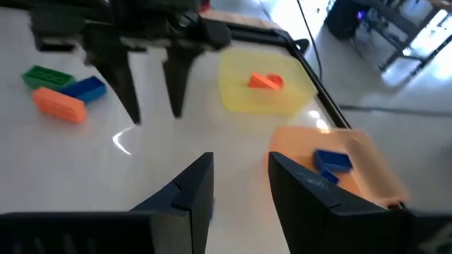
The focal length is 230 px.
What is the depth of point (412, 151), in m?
1.896
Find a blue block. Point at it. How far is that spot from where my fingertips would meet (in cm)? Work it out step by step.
Where the fingertips would meet: at (246, 163), depth ≈ 10.9 cm
Blue block: at (332, 161), depth ≈ 38.7 cm
Forward = object depth − fingertip depth = 38.7 − 10.9 = 27.8 cm
Right of the fingertips ≈ 17.2 cm
Down from the fingertips ≈ 4.5 cm
Distance = √(forward² + right² + down²) = √(27.8² + 17.2² + 4.5²) = 33.0 cm
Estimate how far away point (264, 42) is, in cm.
66.8
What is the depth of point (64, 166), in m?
0.298
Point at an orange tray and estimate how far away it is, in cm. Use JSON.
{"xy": [355, 171], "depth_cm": 40.7}
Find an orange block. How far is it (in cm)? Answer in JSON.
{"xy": [266, 82], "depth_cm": 47.9}
